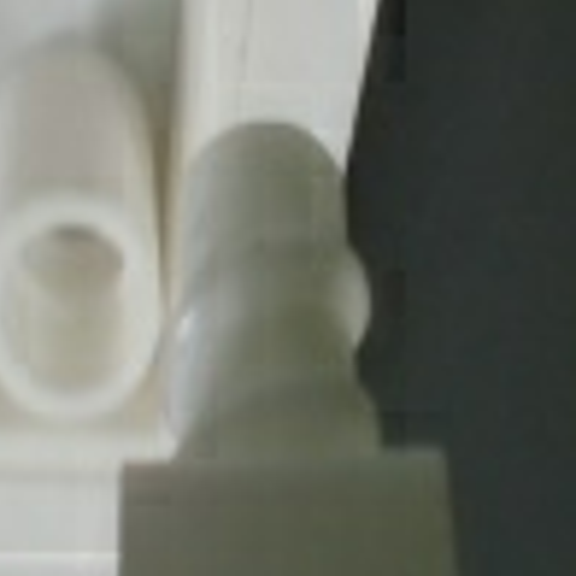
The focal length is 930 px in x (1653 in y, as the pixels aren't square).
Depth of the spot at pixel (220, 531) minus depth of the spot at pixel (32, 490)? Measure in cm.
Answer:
-9.6 centimetres
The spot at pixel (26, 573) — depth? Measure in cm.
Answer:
18.3 centimetres
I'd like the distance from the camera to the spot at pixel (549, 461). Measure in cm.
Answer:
24.8 centimetres
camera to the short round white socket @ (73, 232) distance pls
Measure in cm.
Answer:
16.9 centimetres
